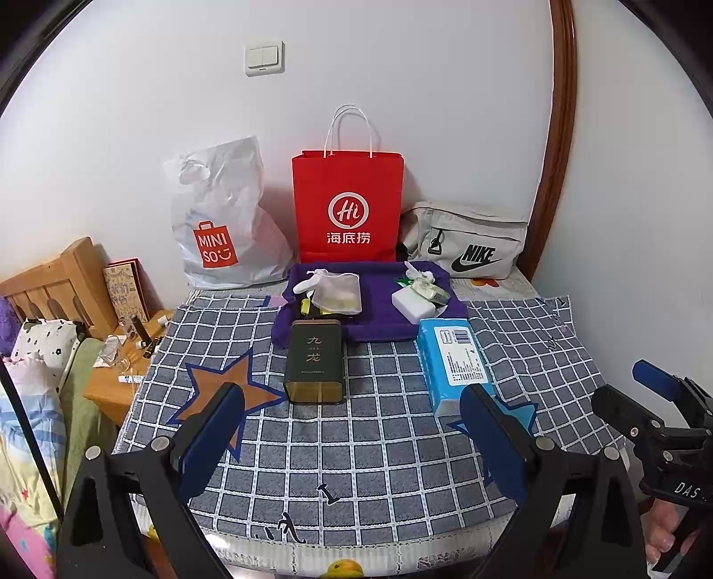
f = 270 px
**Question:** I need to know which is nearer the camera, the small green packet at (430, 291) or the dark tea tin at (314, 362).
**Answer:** The dark tea tin.

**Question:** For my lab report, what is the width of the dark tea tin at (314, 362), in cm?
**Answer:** Around 8.0 centimeters.

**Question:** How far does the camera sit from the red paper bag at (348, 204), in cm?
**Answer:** Around 54.6 centimeters.

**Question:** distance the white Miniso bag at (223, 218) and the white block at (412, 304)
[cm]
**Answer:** Around 39.4 centimeters.

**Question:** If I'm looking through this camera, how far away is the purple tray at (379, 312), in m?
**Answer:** Around 0.542 meters.

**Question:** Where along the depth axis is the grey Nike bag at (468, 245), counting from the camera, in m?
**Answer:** Around 0.601 meters.

